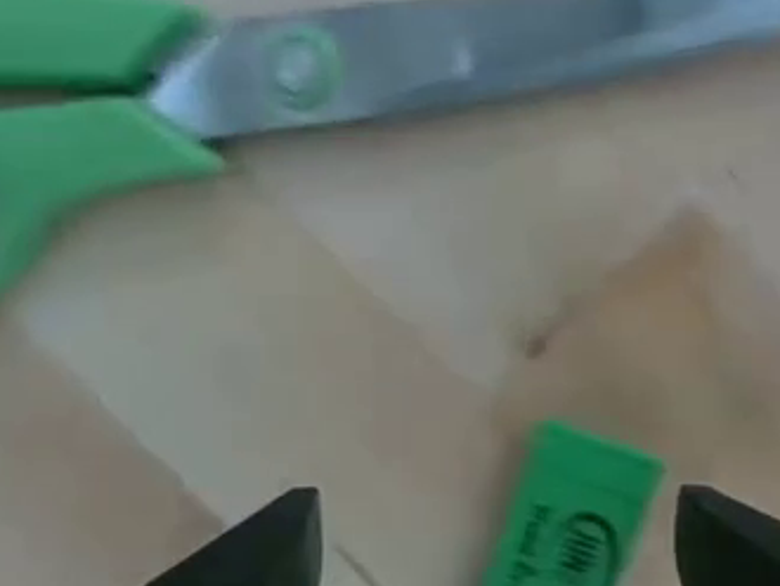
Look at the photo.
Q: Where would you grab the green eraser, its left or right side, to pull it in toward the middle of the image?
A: left
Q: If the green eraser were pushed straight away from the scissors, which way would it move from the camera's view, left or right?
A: right
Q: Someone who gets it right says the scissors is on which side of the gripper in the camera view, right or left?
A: left
